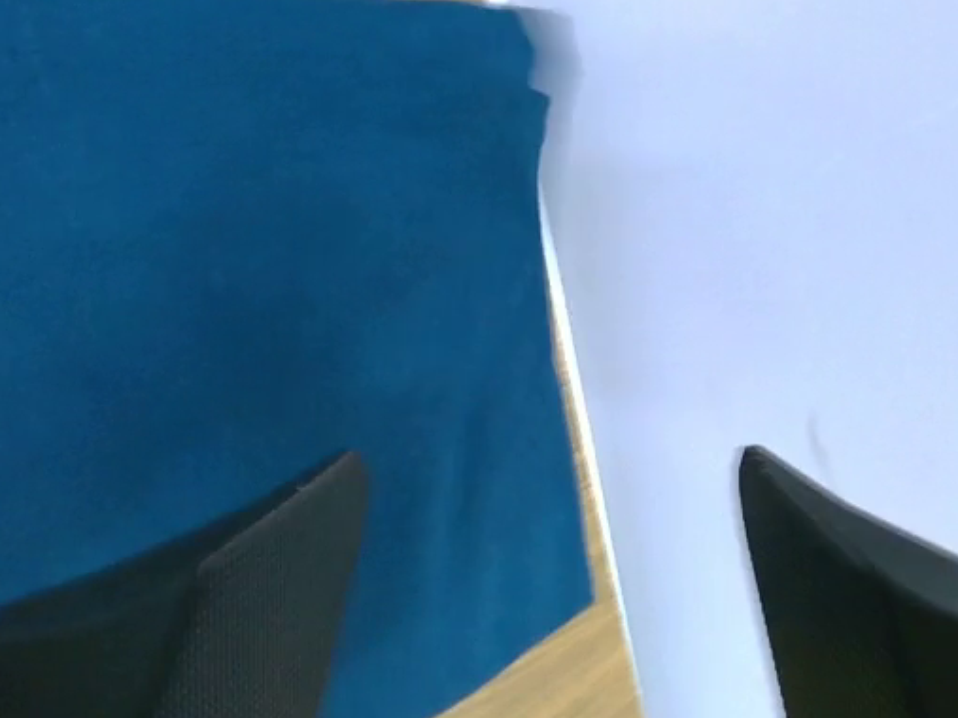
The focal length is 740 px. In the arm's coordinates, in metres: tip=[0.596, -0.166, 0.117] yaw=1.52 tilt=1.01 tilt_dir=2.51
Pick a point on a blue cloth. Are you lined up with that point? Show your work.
Blue cloth: pixel (256, 257)
Spot straight below the gripper: (345, 412)
Offset right in the image ~ -0.025 m
Offset up in the image ~ 0.045 m
Image right, in the arm's axes = (cos(yaw), sin(yaw)) = (cos(1.52), sin(1.52)) = (0.051, 0.999)
Image up, in the arm's axes = (-sin(yaw), cos(yaw)) = (-0.999, 0.051)
Move = offset right * image right + offset up * image up = -0.025 * (0.051, 0.999) + 0.045 * (-0.999, 0.051) = (-0.046, -0.023) m
Goal = tip + move = (0.596, -0.166) + (-0.046, -0.023) = (0.550, -0.189) m
Length of the move = sqrt((-0.046)**2 + (-0.023)**2) = 0.051 m
Lined up (within 0.02 m)? 0.051 >= 0.02, so no
